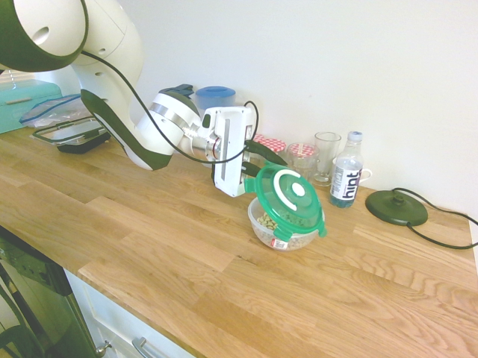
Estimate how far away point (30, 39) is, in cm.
24.9
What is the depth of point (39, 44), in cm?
25.7
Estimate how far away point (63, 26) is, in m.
0.273
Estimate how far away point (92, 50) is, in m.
0.384
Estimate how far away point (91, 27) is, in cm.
36.6
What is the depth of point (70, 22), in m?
0.283
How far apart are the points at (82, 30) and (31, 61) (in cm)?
12.4
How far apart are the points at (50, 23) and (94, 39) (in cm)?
12.9
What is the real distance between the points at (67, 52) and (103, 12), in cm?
7.0
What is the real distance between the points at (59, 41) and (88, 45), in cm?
11.3
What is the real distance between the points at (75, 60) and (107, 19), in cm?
6.9
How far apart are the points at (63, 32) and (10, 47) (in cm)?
5.0
